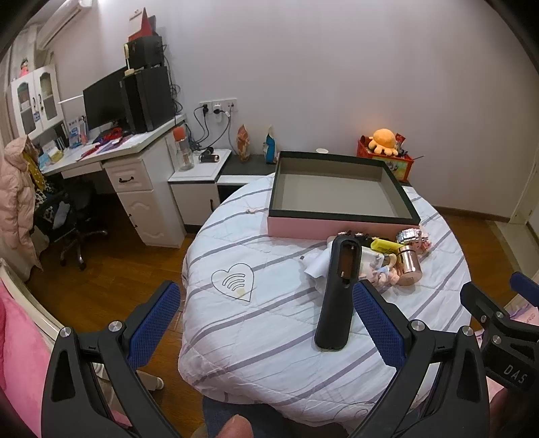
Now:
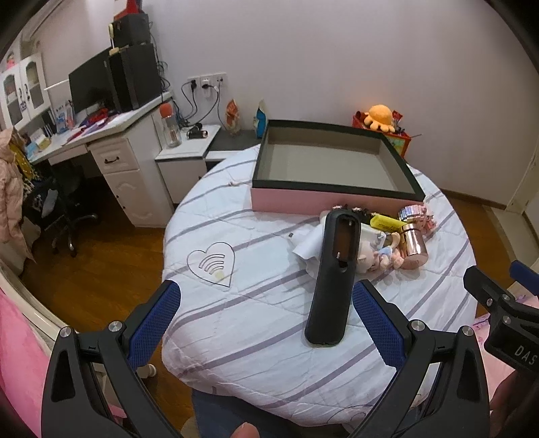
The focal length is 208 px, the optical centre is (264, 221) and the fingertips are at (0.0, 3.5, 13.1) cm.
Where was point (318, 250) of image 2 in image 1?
[326, 270]
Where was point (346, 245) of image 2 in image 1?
[349, 266]
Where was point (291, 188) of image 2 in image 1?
[303, 217]
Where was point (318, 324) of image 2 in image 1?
[325, 332]
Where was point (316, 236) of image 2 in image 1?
[324, 258]
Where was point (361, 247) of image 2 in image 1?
[362, 267]
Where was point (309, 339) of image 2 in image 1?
[318, 344]
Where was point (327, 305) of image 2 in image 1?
[332, 316]
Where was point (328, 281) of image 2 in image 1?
[333, 296]
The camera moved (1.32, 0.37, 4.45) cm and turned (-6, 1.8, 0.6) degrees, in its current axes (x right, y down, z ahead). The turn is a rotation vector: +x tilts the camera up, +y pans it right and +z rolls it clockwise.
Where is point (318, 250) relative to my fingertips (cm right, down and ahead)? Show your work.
In image 1: (326, 270)
Lens distortion: small
With the camera's turn undone = (326, 270) rotated by (6, -1.8, -0.6) degrees = (318, 247)
Disparity in y = 247 - 250 = -3 px, too small to triangulate
Estimated depth ≈ 22.1 cm
Right of the camera ≈ 5.9 cm
Down from the camera ≈ 3.2 cm
From the fingertips = (right, down, depth) - fingertips = (5.9, 3.2, 22.1) - (0.0, 3.5, 13.1) = (5.9, -0.3, 9.0) cm
Would the fingertips close on that exact spot? no
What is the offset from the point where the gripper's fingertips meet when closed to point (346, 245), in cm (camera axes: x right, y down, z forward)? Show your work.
In image 1: (349, 266)
Lens distortion: small
With the camera's turn undone = (349, 266) rotated by (6, -1.8, -0.6) degrees = (340, 242)
Disparity in x = 340 - 346 = -6 px, too small to triangulate
Estimated depth ≈ 21.4 cm
Right of the camera ≈ 9.0 cm
Down from the camera ≈ 2.6 cm
From the fingertips = (right, down, depth) - fingertips = (9.0, 2.6, 21.4) - (0.0, 3.5, 13.1) = (9.0, -0.9, 8.3) cm
Would the fingertips close on that exact spot? no
